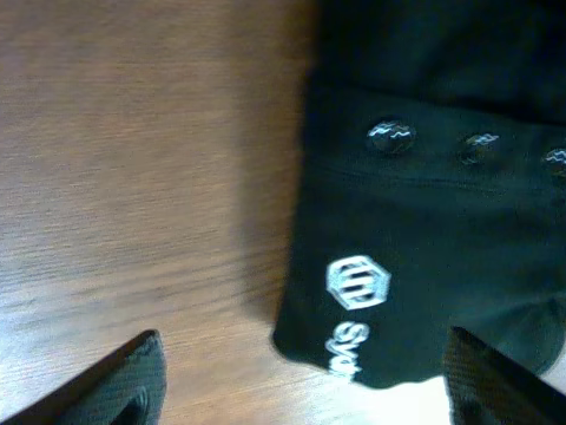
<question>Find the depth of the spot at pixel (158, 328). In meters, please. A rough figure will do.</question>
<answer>From the lens, the spot at pixel (158, 328) is about 0.19 m away.</answer>
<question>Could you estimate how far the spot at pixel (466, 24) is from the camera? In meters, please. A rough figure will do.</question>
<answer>Looking through the camera, the spot at pixel (466, 24) is about 0.13 m away.</answer>
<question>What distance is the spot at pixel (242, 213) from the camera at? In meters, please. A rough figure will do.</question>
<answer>The camera is separated from the spot at pixel (242, 213) by 0.18 m.</answer>
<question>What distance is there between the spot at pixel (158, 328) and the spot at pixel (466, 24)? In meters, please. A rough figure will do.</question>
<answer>The spot at pixel (466, 24) lies at a distance from the spot at pixel (158, 328) of about 0.18 m.</answer>
